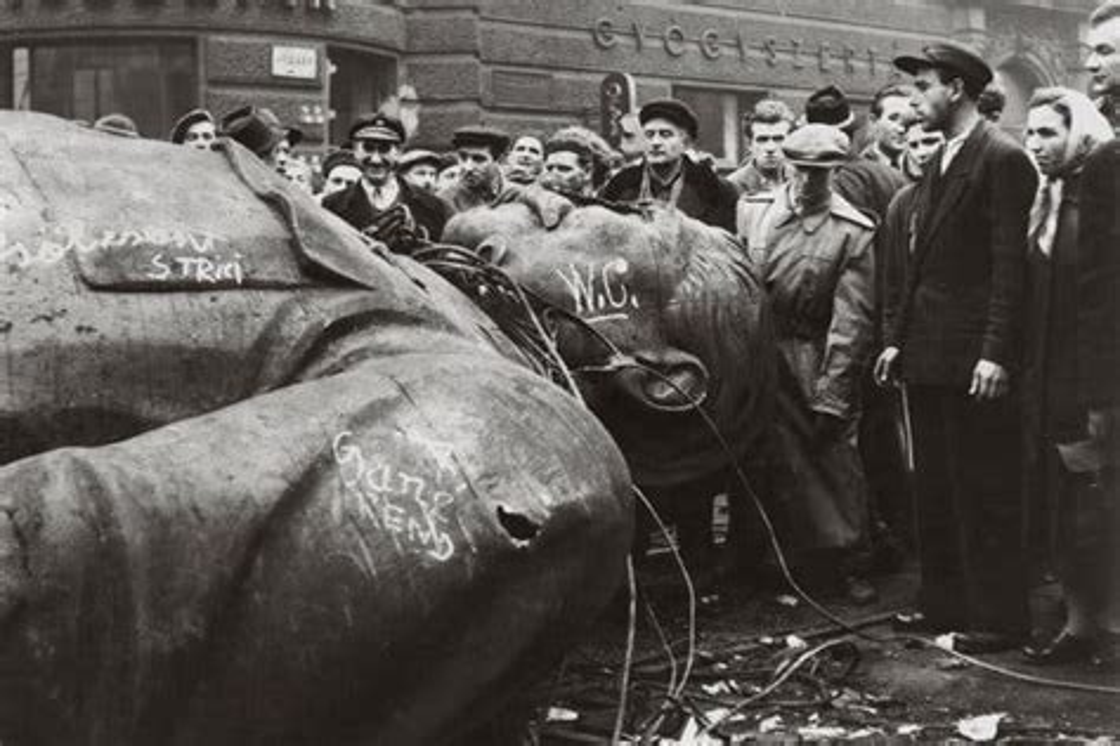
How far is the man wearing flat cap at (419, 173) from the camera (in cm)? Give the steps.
Edges: (423, 149), (423, 189)
Real span ≈ 23.1 cm
Apparent span = 189 - 149 = 40 px
Focal length ≈ 1650 px
Depth = focal length * real span / apparent span = 1650 * 23.1 / 40 = 952.9 cm
